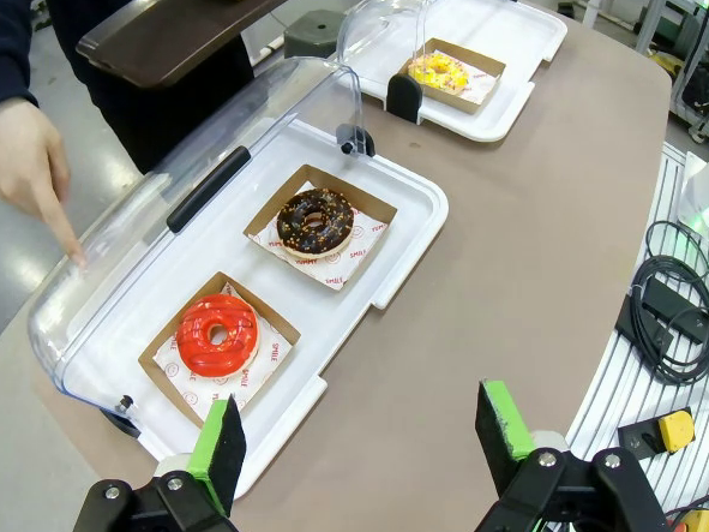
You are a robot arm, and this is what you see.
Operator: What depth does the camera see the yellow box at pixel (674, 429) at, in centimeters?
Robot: 49.8 cm
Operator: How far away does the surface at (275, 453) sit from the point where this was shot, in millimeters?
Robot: 402 mm
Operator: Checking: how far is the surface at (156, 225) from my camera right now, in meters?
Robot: 0.335 m
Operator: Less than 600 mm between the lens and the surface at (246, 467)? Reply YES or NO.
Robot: YES
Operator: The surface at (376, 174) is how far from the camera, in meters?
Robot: 0.559 m
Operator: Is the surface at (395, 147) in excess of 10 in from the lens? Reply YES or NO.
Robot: YES
